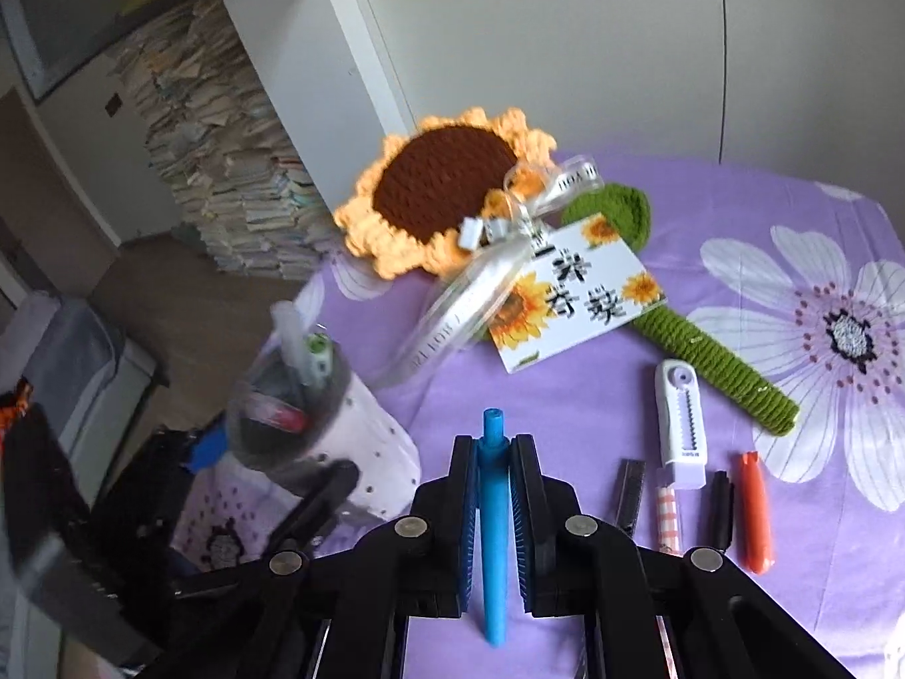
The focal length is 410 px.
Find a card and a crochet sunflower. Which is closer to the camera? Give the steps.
Card: pixel (585, 283), depth ≈ 25.4 cm
Crochet sunflower: pixel (444, 175), depth ≈ 30.0 cm
Depths: 25.4 < 30.0
Answer: card
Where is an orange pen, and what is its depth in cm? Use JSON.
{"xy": [751, 478], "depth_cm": 17.6}
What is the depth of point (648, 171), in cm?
35.9
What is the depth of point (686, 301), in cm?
26.4
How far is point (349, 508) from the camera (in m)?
0.192
